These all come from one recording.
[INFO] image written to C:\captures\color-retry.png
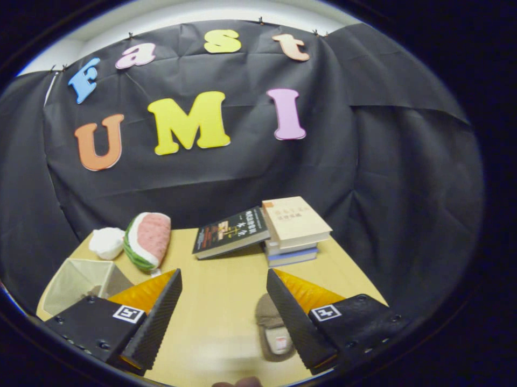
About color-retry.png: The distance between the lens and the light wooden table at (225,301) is 354 mm.
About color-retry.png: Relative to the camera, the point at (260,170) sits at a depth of 825 mm.
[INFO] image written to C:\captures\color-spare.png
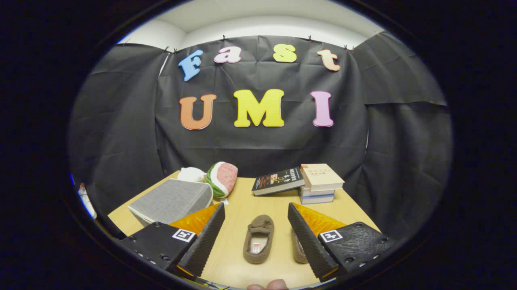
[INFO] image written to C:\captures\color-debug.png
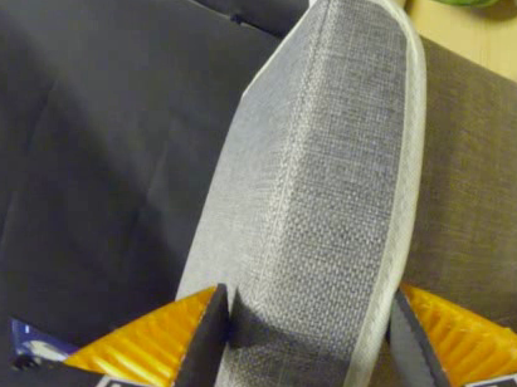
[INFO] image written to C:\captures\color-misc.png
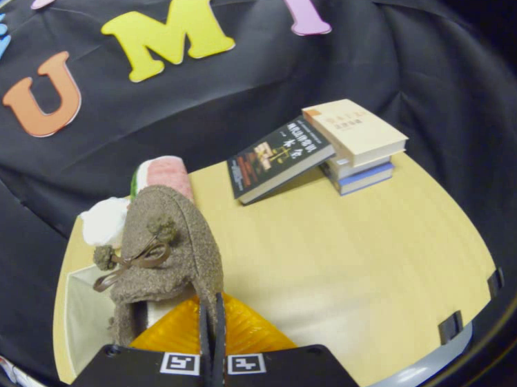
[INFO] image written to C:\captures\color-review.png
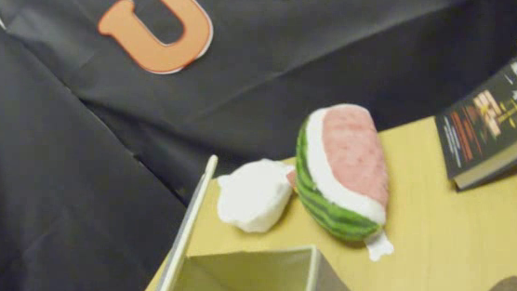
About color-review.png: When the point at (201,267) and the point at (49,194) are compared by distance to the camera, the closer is the point at (201,267).
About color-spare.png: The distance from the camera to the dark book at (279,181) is 619 mm.
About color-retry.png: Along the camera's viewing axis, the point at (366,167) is 848 mm out.
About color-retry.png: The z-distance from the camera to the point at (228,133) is 734 mm.
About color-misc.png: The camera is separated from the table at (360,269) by 372 mm.
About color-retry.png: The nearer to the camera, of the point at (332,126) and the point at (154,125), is the point at (154,125).
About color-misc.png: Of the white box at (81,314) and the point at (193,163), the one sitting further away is the point at (193,163).
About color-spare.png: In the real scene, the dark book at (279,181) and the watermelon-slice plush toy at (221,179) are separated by 278 mm, point to point.
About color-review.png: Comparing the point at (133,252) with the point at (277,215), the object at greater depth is the point at (133,252).
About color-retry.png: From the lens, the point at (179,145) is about 695 mm away.
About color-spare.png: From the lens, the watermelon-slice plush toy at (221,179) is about 591 mm away.
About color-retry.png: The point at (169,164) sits 709 mm from the camera.
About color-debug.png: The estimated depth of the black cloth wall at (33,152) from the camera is 998 mm.
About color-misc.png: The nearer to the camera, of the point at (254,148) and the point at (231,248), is the point at (231,248).
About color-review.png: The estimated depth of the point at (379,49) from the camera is 638 mm.
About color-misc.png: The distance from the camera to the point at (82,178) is 652 mm.
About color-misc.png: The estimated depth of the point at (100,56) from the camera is 420 mm.
